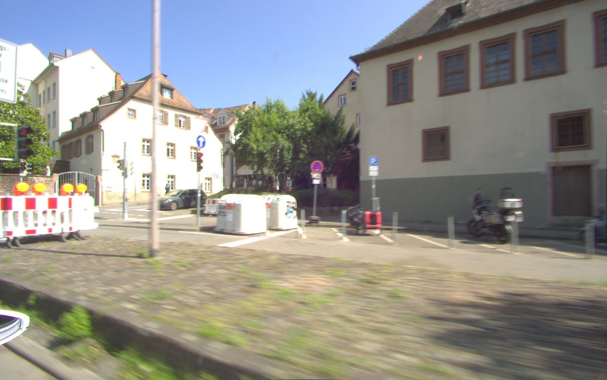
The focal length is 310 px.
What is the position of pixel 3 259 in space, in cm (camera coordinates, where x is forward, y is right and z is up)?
(525, -508, -103)

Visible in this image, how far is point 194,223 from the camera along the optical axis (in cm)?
1504

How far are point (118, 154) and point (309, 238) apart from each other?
23.3 meters

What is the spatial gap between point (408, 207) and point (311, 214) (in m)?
5.61

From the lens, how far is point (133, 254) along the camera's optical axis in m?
5.76

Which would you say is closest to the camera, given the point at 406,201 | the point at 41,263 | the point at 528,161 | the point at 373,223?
the point at 41,263

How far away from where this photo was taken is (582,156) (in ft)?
43.7

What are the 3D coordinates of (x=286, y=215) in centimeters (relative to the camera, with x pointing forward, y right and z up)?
(1389, -78, -86)

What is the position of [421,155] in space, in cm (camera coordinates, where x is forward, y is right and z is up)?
(1710, 648, 216)

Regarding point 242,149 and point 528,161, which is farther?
point 242,149

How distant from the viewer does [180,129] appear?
32.1m

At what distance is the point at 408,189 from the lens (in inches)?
687

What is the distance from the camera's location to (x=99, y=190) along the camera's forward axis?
2611 centimetres

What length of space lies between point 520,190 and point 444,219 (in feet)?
11.8

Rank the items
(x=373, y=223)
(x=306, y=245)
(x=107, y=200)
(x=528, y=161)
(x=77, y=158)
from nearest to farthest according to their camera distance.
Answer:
1. (x=306, y=245)
2. (x=373, y=223)
3. (x=528, y=161)
4. (x=107, y=200)
5. (x=77, y=158)

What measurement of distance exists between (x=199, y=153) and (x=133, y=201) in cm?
866

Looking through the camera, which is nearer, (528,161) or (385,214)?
(528,161)

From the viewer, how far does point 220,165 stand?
3612 centimetres

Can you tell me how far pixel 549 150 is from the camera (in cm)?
1391

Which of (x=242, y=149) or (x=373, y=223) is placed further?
(x=242, y=149)

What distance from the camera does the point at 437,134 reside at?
16.8 m

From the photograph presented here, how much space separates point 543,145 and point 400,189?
675cm

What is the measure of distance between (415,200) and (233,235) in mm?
10346
